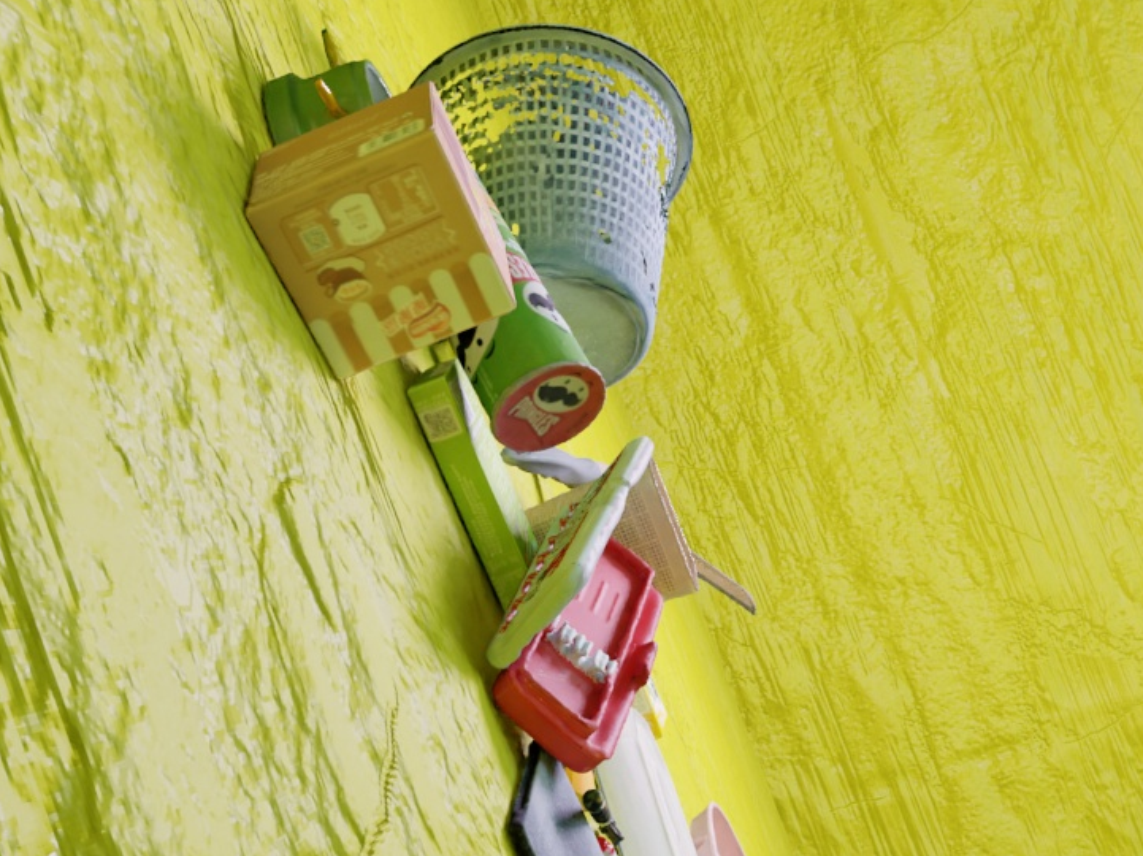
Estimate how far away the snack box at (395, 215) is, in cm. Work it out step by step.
Edge pixels: (327, 121), (427, 346)
Real size: about 11.6 cm
Apparent size = sqrt((427 - 327)^2 + (346 - 121)^2) = 246 px
Focal length: about 1450 px
Depth = focal length * real size / apparent size = 1450 * 11.6 / 246 = 68.4 cm
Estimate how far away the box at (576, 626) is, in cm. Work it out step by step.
Edge pixels: (652, 446), (516, 726)
Real size: about 17.6 cm
Apparent size = sqrt((652 - 516)^2 + (726 - 446)^2) = 311 px
Depth = focal length * real size / apparent size = 1450 * 17.6 / 311 = 82.1 cm
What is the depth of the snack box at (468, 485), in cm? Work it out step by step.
Edge pixels: (426, 370), (520, 586)
Real size: about 14.4 cm
Apparent size = sqrt((520 - 426)^2 + (586 - 370)^2) = 236 px
Depth = focal length * real size / apparent size = 1450 * 14.4 / 236 = 88.5 cm
